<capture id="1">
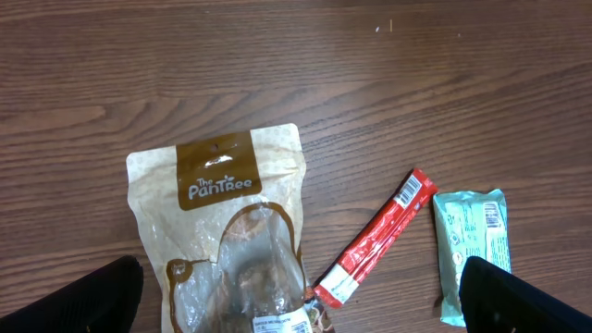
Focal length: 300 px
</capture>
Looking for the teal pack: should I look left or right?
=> right
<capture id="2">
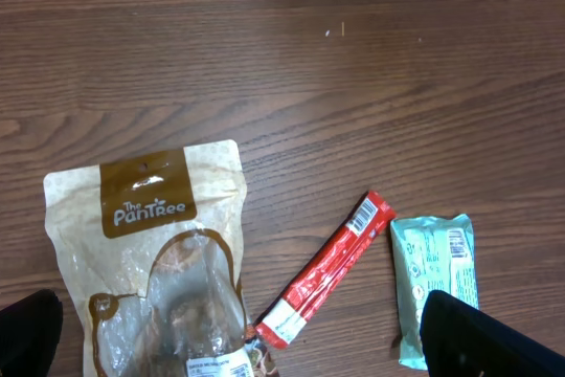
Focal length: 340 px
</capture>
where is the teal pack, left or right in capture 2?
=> right
